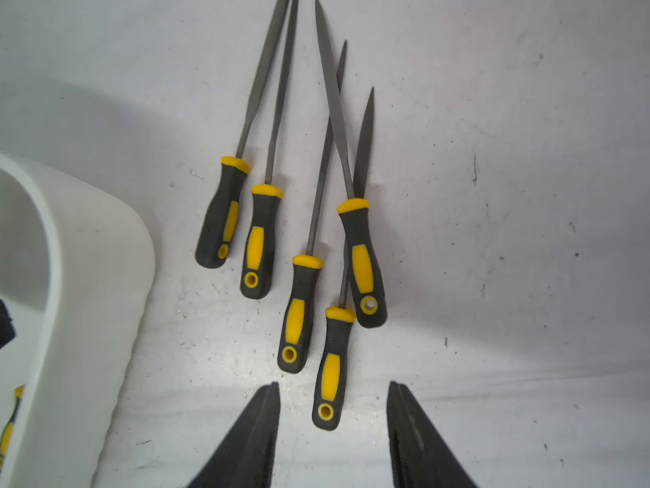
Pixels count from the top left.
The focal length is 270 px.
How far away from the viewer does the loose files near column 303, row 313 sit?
around 15.2 cm

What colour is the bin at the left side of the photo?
The bin is white.

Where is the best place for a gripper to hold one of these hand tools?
By its thick handle, away from the tip.

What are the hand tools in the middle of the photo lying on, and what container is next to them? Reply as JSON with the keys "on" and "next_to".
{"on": "a pale, marked flat surface", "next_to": "a plastic bin"}

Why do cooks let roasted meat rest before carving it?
So it keeps more of its juices.

